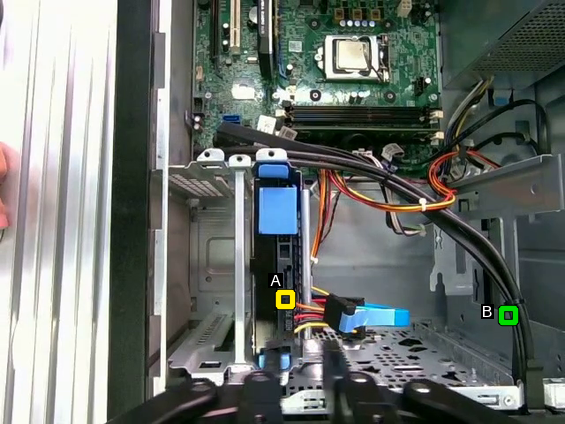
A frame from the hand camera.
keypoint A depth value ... 196mm
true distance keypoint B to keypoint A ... 170mm
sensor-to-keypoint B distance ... 248mm
